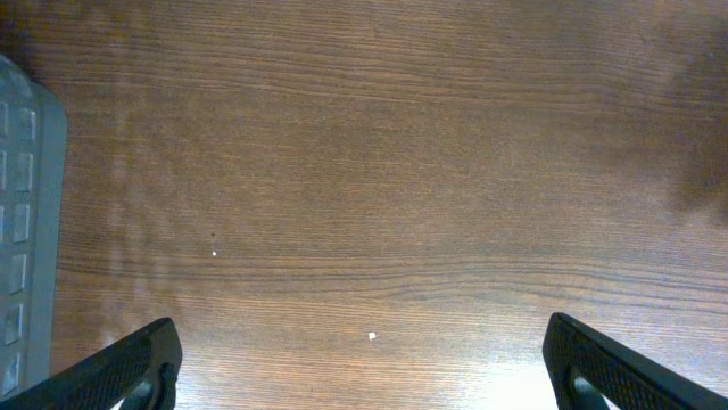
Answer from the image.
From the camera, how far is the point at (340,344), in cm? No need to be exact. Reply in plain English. The distance between the lens and the point at (340,344) is 32 cm.
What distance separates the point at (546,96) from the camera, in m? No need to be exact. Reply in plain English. The estimated depth of the point at (546,96) from the camera is 0.32 m.
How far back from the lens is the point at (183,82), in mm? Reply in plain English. From the lens, the point at (183,82) is about 314 mm away.
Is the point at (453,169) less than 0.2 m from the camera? no
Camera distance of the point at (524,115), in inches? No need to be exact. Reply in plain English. The camera sees the point at (524,115) at a depth of 13 in.
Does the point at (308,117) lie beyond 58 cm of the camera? no
